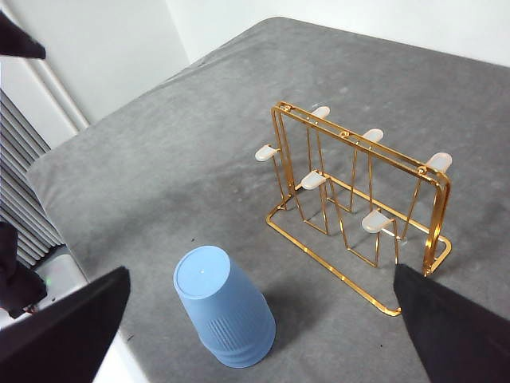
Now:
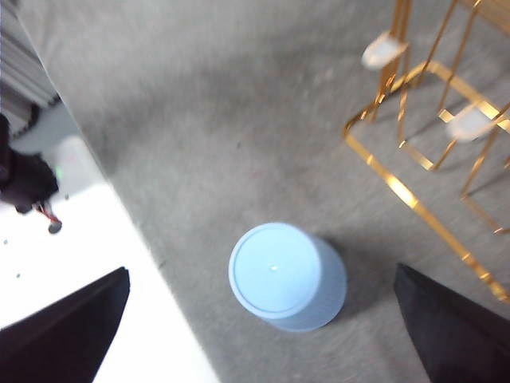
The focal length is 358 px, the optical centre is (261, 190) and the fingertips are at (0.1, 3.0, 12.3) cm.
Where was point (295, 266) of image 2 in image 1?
[214, 267]
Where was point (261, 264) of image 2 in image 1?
[196, 270]
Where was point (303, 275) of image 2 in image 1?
[219, 272]
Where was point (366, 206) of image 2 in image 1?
[286, 266]
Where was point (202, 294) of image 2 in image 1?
[162, 356]
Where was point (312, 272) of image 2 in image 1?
[225, 268]
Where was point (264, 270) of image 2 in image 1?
[197, 273]
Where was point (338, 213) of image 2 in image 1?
[267, 274]
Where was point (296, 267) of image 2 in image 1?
[215, 268]
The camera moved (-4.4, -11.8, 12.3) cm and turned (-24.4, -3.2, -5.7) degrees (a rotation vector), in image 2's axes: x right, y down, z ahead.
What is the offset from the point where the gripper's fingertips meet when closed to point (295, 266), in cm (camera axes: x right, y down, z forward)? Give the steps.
In image 1: (214, 267)
Lens distortion: small
Corrected for the turn = (214, 267) rotated by (24.4, 3.2, 5.7) degrees = (235, 108)
Disparity in y = 108 - 266 = -158 px
Pixels from centre = 108 - 190 = -82 px
Depth = (focal length * move down - pixels from centre * move ahead) / disparity = (358 * (-11.8) - (-82) * 12.3) / (-158) = (-4224.4 - (-1008.6)) / (-158) = -3215.8 / (-158) = 20.4 cm
Right of the camera = (x - centre x) * depth / focal length = (295 - 261) * 20.4 / 358 = 1.9 cm
Down from the camera = (y - centre y) * depth / focal length = (266 - 190) * 20.4 / 358 = 4.3 cm
From the fingertips = (right, down, depth) - fingertips = (1.9, 4.3, 20.4) - (0.1, 3.0, 12.3) = (1.8, 1.3, 8.1) cm
Between the fingers? no
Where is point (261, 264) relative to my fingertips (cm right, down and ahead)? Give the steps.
In image 1: (196, 270)
Lens distortion: small
Corrected for the turn = (196, 270) rotated by (24.4, 3.2, 5.7) degrees = (217, 110)
Disparity in y = 110 - 264 = -154 px
Pixels from centre = 110 - 190 = -80 px
Depth = (focal length * move down - pixels from centre * move ahead) / disparity = (358 * (-11.8) - (-80) * 12.3) / (-154) = (-4224.4 - (-984)) / (-154) = -3240.4 / (-154) = 21.0 cm
Right of the camera = (x - centre x) * depth / focal length = (261 - 261) * 21.0 / 358 = 0.0 cm
Down from the camera = (y - centre y) * depth / focal length = (264 - 190) * 21.0 / 358 = 4.3 cm
From the fingertips = (right, down, depth) - fingertips = (0.0, 4.3, 21.0) - (0.1, 3.0, 12.3) = (-0.1, 1.3, 8.7) cm
Between the fingers? no
